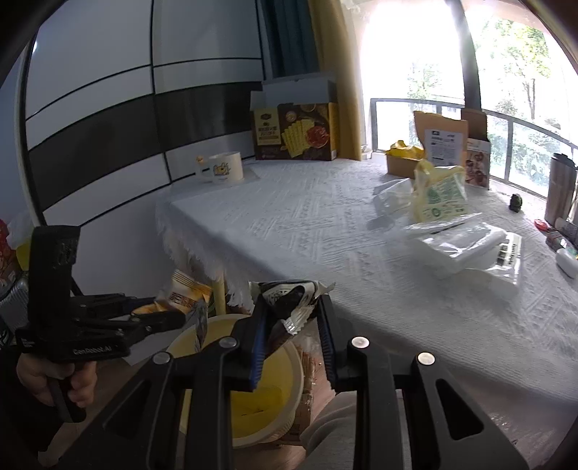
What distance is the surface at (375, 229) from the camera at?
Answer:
Close to 30.7 cm.
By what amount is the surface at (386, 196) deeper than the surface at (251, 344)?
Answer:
The gap is 25.4 cm.
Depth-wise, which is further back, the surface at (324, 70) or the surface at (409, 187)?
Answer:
It's the surface at (324, 70).
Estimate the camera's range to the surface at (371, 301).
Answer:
Roughly 19.3 cm.
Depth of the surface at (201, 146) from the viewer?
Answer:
79.6 cm.
